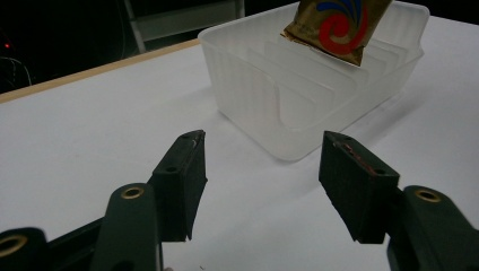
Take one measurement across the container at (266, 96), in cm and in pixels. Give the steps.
Real size ~ 24.9 cm
Edges: (217, 104), (421, 45)
Apparent size = sqrt((421 - 217)**2 + (104 - 45)**2) = 212 px
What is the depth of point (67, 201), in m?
0.218
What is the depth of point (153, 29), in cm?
161.4
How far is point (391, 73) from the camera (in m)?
0.257
